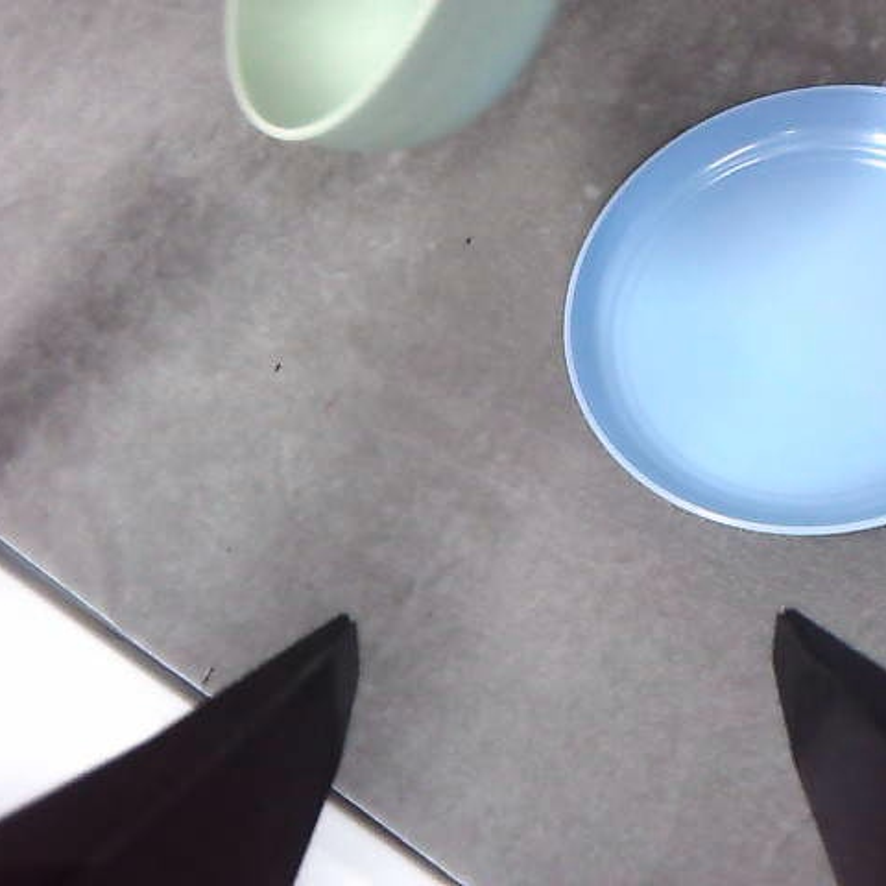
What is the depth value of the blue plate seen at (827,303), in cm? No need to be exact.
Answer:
roughly 35 centimeters
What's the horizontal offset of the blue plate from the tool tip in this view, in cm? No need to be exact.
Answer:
right by 11 centimeters
